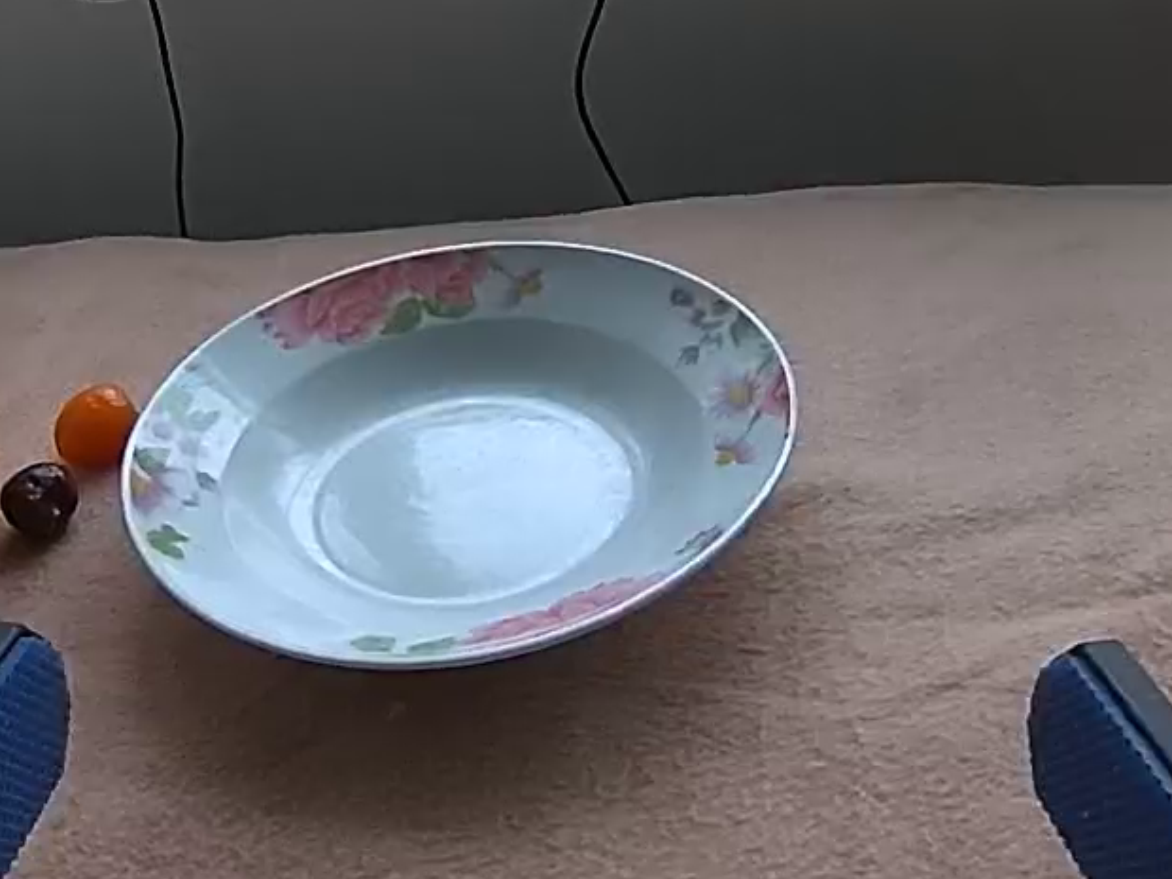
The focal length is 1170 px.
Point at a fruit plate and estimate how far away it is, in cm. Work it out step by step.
Location: (433, 460)
Edge pixels: (128, 503), (792, 408)
Size in the image = sqrt((792 - 128)^2 + (503 - 408)^2) = 671 px
Real size: about 17.0 cm
Depth = focal length * real size / size in the image = 1170 * 17.0 / 671 = 29.6 cm
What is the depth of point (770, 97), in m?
0.571
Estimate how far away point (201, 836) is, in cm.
22.1
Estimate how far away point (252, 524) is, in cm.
29.6
